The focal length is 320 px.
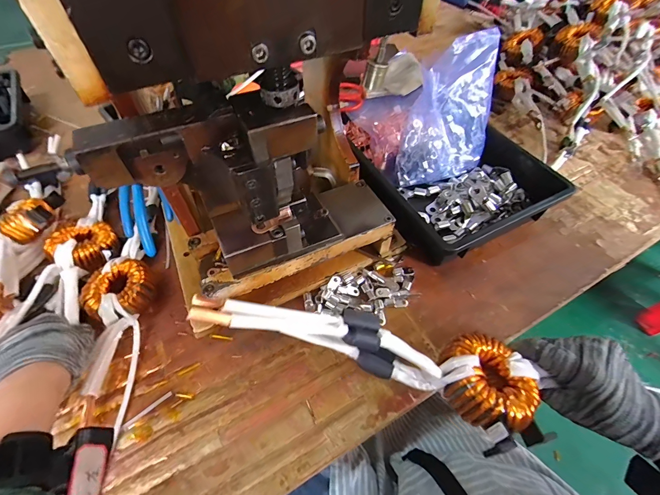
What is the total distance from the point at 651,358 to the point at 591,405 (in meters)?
1.188

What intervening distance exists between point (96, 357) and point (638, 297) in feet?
5.550

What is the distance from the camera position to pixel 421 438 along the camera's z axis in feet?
1.671

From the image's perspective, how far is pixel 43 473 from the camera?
21.9cm

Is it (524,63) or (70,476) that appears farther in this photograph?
(524,63)

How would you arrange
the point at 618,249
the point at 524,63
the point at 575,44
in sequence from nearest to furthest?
the point at 618,249 → the point at 575,44 → the point at 524,63

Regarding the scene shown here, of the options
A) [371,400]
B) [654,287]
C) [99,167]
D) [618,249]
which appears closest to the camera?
[99,167]

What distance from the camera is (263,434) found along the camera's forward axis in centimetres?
33.2

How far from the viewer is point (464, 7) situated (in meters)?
0.983

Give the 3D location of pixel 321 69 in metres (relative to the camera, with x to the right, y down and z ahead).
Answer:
(-0.010, -0.224, 0.401)

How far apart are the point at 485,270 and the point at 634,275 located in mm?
1242

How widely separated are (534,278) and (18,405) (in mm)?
568

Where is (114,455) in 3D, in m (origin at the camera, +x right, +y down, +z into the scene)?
(-0.217, 0.209, 0.321)

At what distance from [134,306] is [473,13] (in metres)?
1.167

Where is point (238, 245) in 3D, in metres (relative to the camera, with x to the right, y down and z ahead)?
(-0.094, -0.002, 0.328)

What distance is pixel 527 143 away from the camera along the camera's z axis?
62.6 cm

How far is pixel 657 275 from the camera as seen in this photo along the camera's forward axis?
1245mm

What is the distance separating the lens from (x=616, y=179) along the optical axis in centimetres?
56.8

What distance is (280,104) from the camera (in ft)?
0.790

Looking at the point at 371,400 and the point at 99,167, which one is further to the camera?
the point at 371,400

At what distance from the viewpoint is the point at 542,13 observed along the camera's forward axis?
2.454ft

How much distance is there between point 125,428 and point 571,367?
43.5cm
